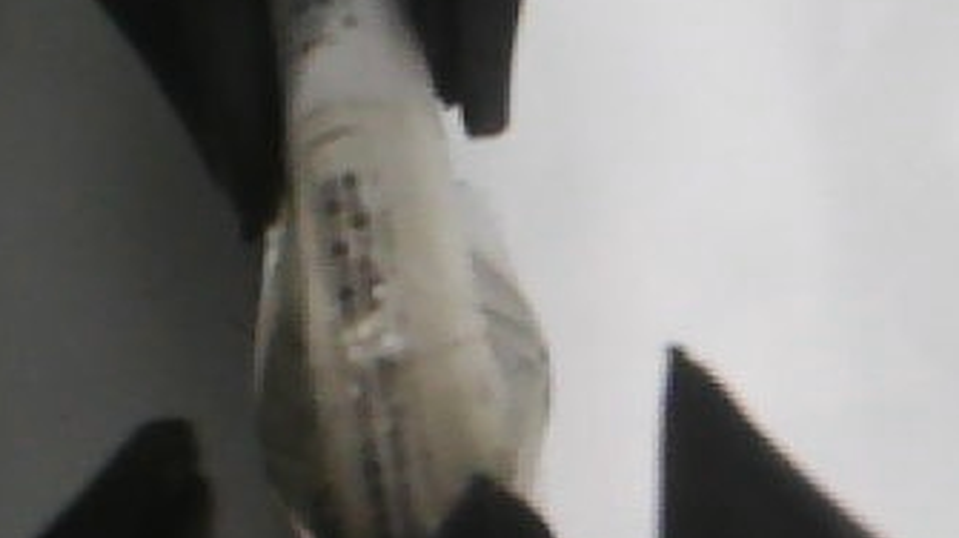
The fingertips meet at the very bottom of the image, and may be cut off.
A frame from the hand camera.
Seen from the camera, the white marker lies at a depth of 12 cm.
